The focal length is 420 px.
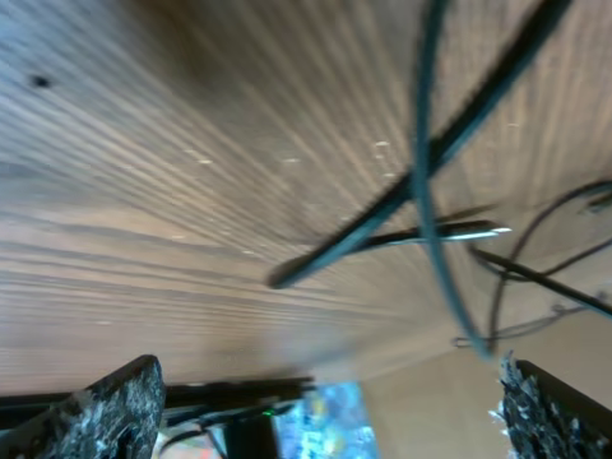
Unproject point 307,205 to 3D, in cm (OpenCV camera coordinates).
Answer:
(0.1, -0.8, 14.5)

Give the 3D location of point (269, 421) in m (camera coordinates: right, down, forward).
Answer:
(-0.042, 0.226, 0.490)

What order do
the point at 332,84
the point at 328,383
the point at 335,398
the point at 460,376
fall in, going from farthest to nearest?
the point at 335,398 → the point at 460,376 → the point at 328,383 → the point at 332,84

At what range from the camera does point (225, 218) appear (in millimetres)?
139

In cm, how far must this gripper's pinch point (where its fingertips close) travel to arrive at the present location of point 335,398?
97.5

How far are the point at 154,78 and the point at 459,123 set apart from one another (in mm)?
85

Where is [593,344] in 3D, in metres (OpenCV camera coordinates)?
(0.588, 0.236, 0.798)

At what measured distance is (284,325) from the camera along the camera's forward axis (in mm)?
295

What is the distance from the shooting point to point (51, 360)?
0.230 metres

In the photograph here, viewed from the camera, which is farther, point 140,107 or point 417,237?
point 417,237

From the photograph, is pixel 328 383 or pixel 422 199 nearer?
pixel 422 199

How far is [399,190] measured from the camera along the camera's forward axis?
15.2 centimetres

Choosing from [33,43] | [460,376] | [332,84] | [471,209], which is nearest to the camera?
[33,43]

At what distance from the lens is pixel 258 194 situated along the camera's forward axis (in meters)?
0.131

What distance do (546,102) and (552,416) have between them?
0.094 metres

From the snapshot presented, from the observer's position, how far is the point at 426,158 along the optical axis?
135 millimetres

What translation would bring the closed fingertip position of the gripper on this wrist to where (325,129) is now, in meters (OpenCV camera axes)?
(-0.001, -0.060, 0.015)

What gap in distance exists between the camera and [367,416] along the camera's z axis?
0.949 m

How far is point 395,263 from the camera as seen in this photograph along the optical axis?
23.0 cm

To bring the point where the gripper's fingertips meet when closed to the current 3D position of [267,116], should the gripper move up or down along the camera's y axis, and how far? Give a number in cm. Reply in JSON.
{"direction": "up", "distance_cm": 6.1}

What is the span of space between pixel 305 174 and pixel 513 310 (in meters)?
0.533

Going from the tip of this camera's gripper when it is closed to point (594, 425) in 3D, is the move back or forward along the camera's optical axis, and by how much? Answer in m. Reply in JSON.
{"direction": "back", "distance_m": 0.034}

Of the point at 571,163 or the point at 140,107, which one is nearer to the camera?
the point at 140,107

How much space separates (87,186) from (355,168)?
0.075 metres

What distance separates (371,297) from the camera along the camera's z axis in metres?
0.286

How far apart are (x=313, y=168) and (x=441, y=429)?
0.924 m

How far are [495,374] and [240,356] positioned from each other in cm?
72.3
